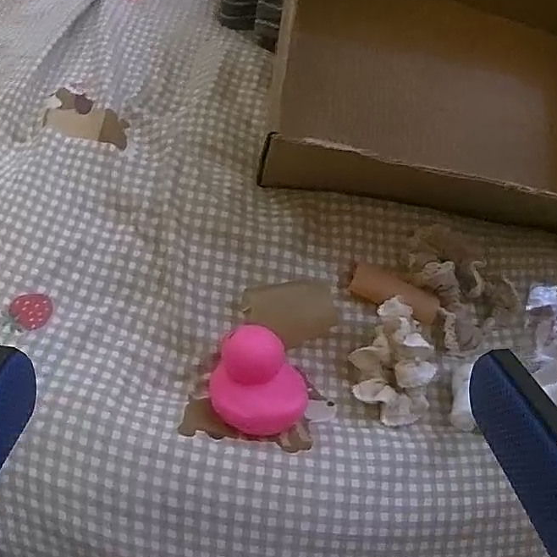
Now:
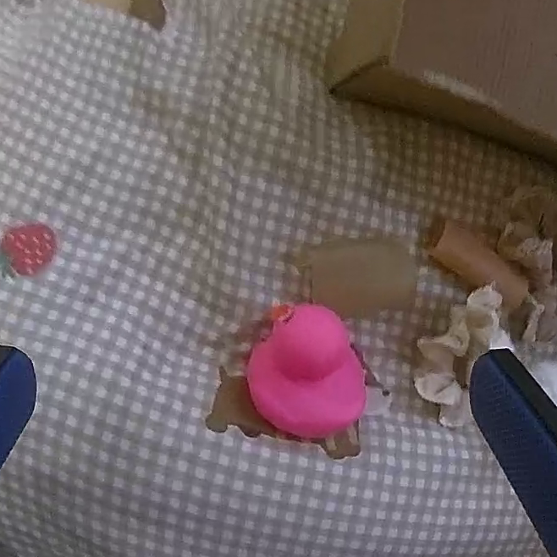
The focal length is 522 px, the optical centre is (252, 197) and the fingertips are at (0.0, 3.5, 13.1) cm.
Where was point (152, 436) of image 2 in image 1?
[134, 441]
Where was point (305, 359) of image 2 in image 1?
[250, 364]
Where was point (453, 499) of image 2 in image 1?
[407, 483]
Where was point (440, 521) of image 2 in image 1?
[399, 502]
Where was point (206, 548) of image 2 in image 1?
[188, 541]
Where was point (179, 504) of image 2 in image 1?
[161, 498]
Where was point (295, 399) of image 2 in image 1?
[247, 400]
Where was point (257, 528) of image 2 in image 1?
[230, 517]
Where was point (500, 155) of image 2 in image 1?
[400, 209]
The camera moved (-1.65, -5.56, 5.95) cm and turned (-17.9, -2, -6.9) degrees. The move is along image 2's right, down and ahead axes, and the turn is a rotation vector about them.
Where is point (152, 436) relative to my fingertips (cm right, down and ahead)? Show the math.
Match in image 1: (134, 441)
Lens distortion: significant, but it mostly cancels in the depth
With the camera's turn undone = (134, 441) rotated by (17.9, 2, 6.9) degrees = (146, 249)
Parallax in y = 249 - 436 = -187 px
Pixels from centre = 249 - 197 = 52 px
Depth = (focal length * move down - pixels from centre * move ahead) / parallax = (522 * (-5.56) - 52 * 5.95) / (-187) = (-2902.32 - 309.4) / (-187) = -3211.72 / (-187) = 17.2 cm
Right of the camera: about -3.6 cm
Down from the camera: about 8.6 cm
From the fingertips = (right, down, depth) - fingertips = (-3.6, 8.6, 17.2) - (0.0, 3.5, 13.1) = (-3.6, 5.1, 4.1) cm
Between the fingers? no
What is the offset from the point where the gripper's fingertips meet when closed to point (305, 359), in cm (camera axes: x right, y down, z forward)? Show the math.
Match in image 1: (250, 364)
Lens distortion: small
With the camera's turn undone = (250, 364) rotated by (17.9, 2, 6.9) degrees = (258, 196)
Parallax in y = 196 - 359 = -163 px
Pixels from centre = 196 - 197 = -1 px
Depth = (focal length * move down - pixels from centre * move ahead) / parallax = (522 * (-5.56) - (-1) * 5.95) / (-163) = (-2902.32 - (-5.95)) / (-163) = -2896.37 / (-163) = 17.8 cm
Right of the camera: about 1.9 cm
Down from the camera: about 5.7 cm
From the fingertips = (right, down, depth) - fingertips = (1.9, 5.7, 17.8) - (0.0, 3.5, 13.1) = (1.9, 2.2, 4.7) cm
Between the fingers? no
